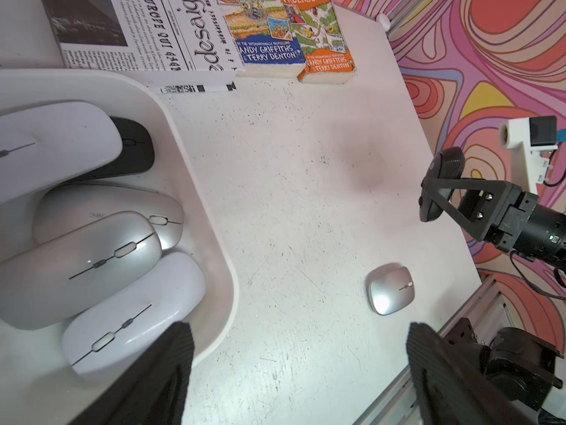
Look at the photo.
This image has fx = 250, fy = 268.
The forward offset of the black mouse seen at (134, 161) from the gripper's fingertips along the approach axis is 0.178 metres.
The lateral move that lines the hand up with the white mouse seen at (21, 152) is 0.218 metres left.
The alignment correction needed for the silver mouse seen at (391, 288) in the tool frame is 0.133 metres right and 0.221 metres down.
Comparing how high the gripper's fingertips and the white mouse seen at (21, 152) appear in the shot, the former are lower.
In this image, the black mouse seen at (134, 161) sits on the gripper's left.
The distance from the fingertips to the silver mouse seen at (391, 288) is 0.350 metres.
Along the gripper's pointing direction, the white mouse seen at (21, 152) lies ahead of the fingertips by 0.123 metres.
